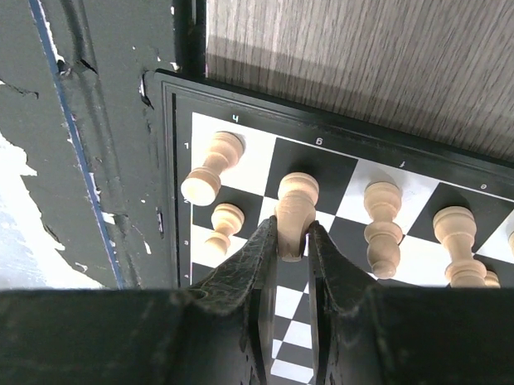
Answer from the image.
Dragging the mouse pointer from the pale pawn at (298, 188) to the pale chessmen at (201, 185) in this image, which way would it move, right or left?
left

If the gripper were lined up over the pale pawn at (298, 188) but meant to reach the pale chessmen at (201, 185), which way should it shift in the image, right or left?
left

